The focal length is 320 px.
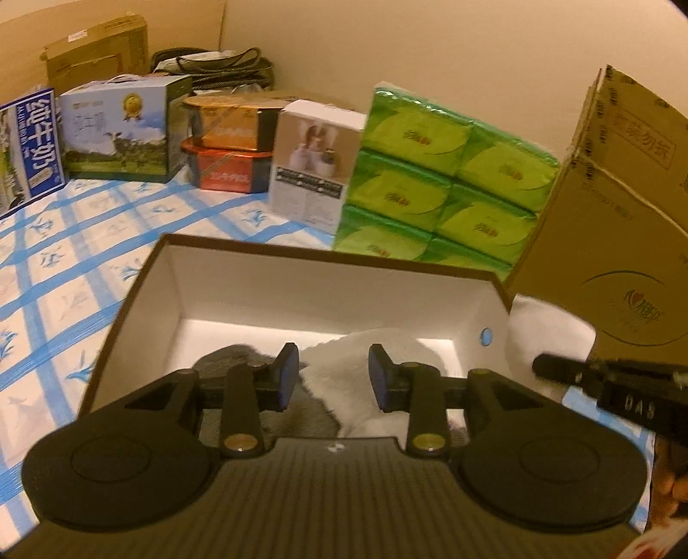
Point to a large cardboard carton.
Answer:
(611, 241)

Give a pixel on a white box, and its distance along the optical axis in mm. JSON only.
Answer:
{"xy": [314, 164], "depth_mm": 458}

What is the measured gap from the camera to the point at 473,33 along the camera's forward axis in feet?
2.179

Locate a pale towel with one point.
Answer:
(361,357)

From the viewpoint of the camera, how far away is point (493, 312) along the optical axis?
30.7 cm

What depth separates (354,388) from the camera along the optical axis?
27.5cm

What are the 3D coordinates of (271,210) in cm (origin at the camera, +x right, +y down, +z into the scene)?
(-10.8, -10.5, 53.0)

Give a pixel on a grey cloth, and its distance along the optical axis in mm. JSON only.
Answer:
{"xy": [228, 354], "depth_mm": 257}

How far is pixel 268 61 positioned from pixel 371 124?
103.5 centimetres

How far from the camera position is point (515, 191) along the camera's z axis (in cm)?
36.2

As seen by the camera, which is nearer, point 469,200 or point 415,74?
point 469,200

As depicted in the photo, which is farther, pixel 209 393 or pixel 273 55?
pixel 273 55

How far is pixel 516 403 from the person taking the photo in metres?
0.078

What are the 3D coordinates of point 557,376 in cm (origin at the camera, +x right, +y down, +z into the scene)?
(15.2, 7.2, 17.3)

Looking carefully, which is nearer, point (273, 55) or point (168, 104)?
point (168, 104)

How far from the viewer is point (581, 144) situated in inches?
10.86

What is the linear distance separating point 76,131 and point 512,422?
2.507ft

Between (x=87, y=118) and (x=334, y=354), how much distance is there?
0.638m

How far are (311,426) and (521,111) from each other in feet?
2.989

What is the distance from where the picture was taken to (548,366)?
0.180m

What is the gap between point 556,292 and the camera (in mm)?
372
